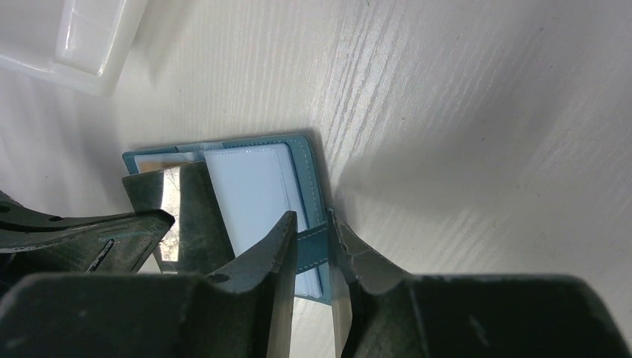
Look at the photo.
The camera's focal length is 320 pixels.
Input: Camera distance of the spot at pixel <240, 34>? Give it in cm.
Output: About 16.1 cm
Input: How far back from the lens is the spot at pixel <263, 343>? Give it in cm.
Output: About 6.2 cm
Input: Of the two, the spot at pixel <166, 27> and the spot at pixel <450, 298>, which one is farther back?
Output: The spot at pixel <166, 27>
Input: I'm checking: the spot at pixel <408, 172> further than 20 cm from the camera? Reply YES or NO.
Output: NO
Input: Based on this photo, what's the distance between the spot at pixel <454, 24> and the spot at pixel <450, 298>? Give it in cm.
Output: About 11.7 cm
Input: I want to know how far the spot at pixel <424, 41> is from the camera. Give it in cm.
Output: About 12.5 cm
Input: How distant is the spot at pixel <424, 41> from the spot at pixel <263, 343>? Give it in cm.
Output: About 11.9 cm
